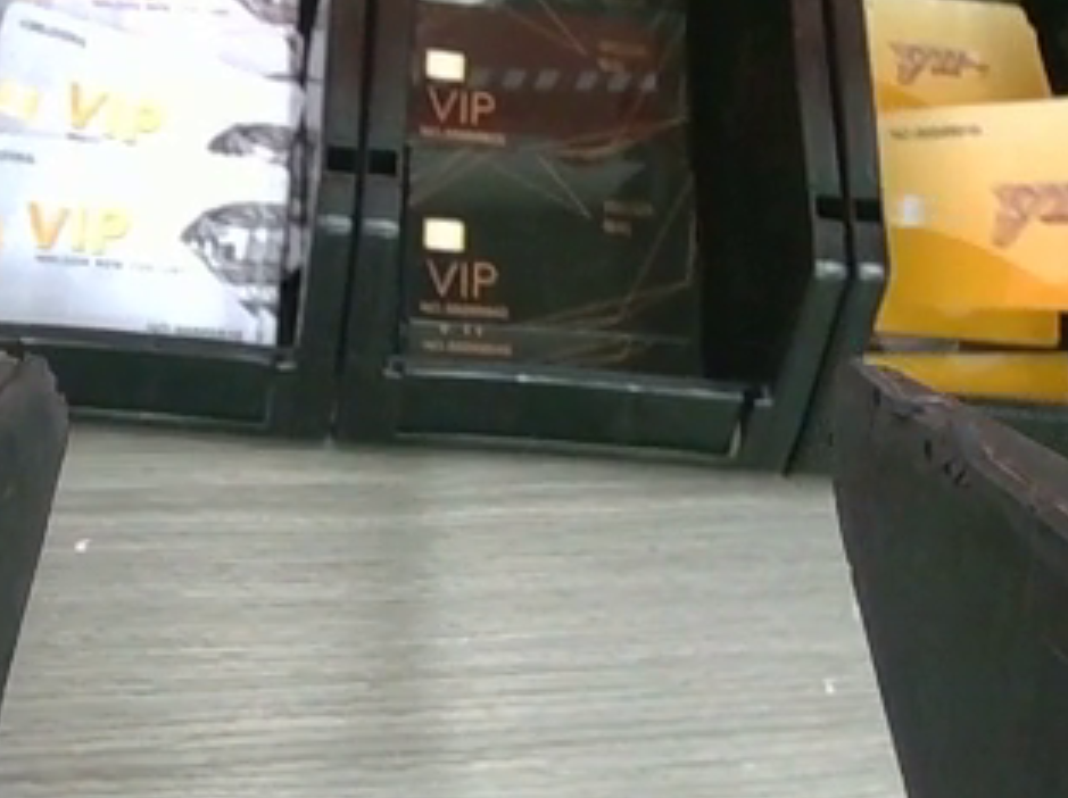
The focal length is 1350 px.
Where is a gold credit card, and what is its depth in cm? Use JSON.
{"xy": [994, 185], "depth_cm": 35.2}
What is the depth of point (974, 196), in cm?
35.5
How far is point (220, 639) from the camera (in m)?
0.341
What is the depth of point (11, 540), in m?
0.134
